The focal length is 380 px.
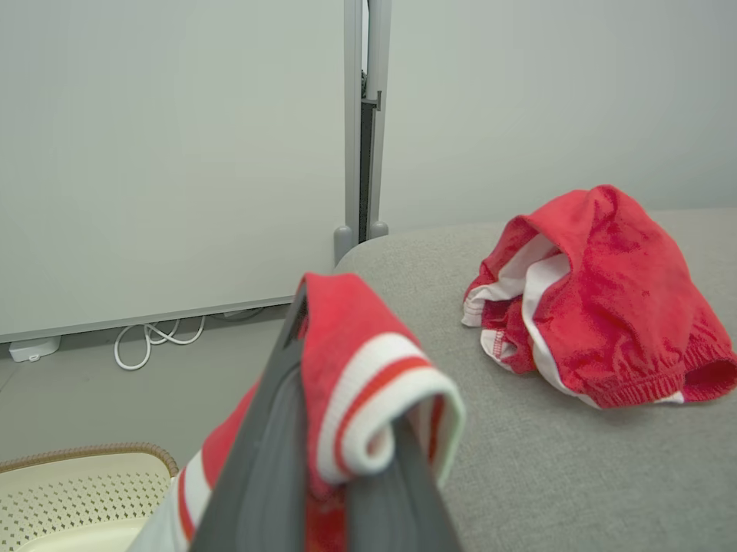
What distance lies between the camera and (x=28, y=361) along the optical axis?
0.73 meters

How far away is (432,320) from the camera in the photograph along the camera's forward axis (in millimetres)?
354

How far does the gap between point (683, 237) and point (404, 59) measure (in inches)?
19.17

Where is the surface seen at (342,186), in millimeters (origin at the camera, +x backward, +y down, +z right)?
(-737, -178, -53)

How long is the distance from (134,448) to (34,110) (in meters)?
0.54

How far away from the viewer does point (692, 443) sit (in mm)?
244

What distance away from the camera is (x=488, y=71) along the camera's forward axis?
68.7 cm

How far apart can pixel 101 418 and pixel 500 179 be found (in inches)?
36.14

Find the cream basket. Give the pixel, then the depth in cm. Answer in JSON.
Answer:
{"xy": [48, 483], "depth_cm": 41.9}

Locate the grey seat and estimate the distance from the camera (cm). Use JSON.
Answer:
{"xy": [571, 474], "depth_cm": 23.1}

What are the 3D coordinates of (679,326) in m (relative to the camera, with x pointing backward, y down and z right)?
(-0.239, 0.031, 0.188)

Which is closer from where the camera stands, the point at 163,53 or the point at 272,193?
the point at 163,53

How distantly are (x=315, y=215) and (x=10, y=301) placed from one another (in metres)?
0.63

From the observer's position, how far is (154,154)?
0.60 metres

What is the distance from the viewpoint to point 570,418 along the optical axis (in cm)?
26.0

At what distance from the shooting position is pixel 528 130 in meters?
0.77

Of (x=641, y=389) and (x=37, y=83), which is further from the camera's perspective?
(x=37, y=83)

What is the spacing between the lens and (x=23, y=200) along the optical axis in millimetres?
576

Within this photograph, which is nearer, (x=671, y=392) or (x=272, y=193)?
(x=671, y=392)
